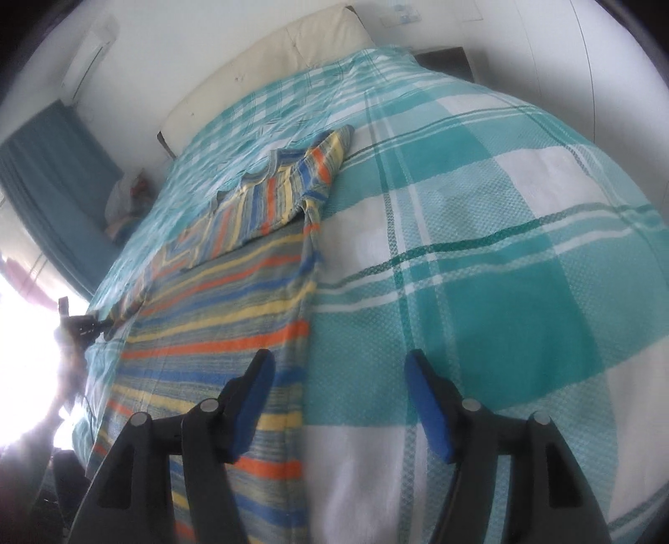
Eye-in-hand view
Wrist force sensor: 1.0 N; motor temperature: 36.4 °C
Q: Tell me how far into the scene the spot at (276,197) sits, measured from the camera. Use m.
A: 0.307 m
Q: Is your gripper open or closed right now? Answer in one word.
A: Open
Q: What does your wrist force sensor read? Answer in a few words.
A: 1.0 N
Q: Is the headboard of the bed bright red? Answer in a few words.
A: No, it's cream-colored.
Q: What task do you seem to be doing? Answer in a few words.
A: Folding a garment on a bed
